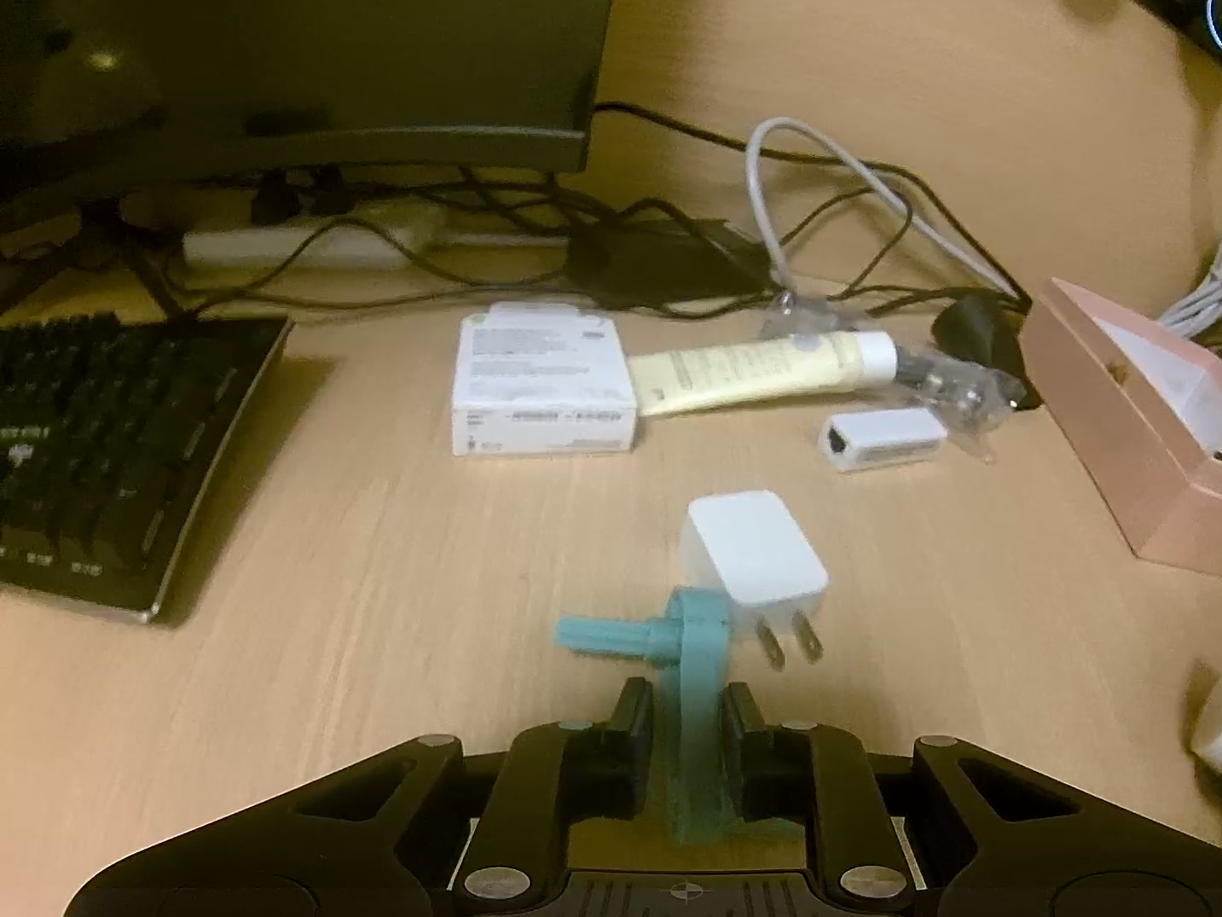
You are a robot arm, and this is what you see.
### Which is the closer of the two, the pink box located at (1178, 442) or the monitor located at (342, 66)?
monitor

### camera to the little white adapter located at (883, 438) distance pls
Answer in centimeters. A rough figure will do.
25

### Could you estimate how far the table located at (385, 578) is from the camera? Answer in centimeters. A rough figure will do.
18

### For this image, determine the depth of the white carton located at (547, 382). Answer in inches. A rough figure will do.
9

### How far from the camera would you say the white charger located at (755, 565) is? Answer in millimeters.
184

